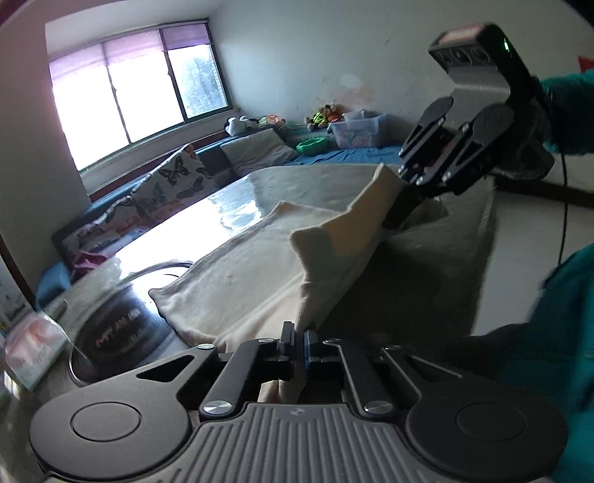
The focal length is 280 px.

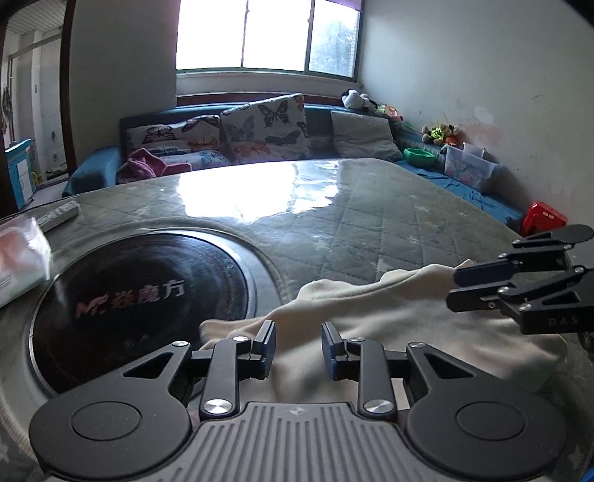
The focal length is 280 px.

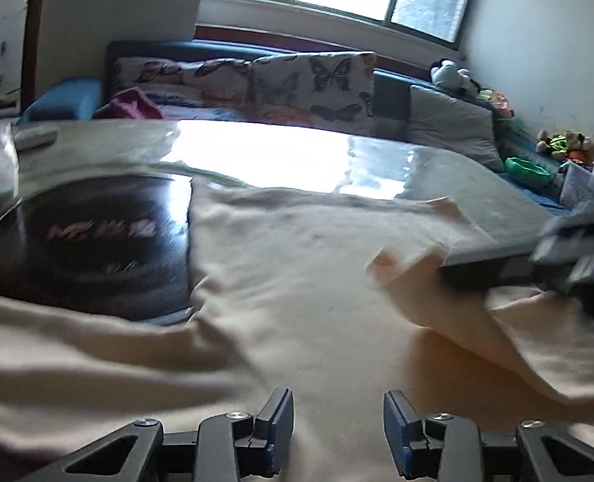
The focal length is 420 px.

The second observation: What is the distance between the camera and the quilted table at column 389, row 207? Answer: approx. 16.6 inches
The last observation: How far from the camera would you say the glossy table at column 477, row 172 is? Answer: approx. 26.6 inches
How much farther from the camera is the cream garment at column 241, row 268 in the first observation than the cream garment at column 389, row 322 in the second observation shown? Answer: 6.5 inches
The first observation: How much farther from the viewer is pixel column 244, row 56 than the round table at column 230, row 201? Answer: approx. 70.9 inches
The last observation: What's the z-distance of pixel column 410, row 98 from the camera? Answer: approx. 85.4 inches
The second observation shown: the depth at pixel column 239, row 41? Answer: approx. 78.4 inches
